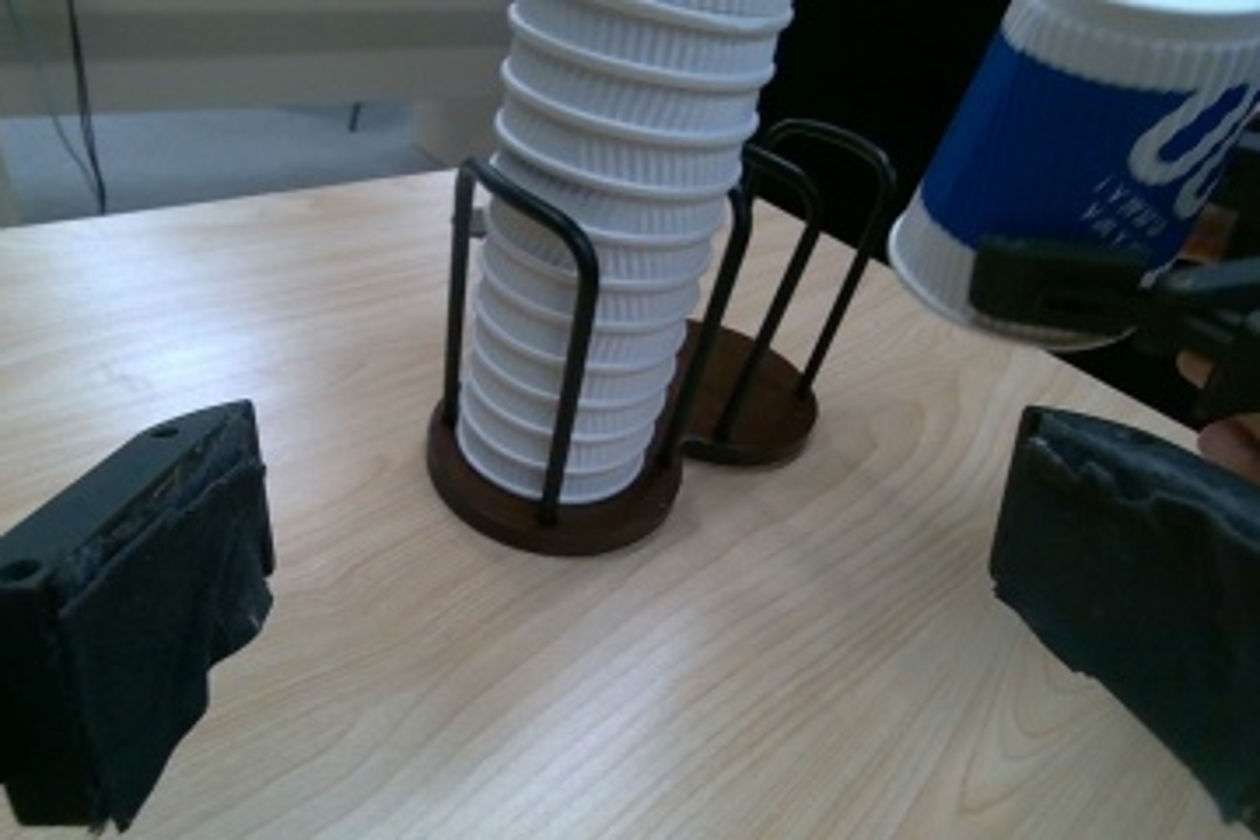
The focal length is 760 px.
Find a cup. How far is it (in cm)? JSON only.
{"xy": [1111, 96], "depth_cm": 18.3}
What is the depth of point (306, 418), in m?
0.32
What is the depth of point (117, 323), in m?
0.35
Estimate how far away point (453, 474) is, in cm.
29.3
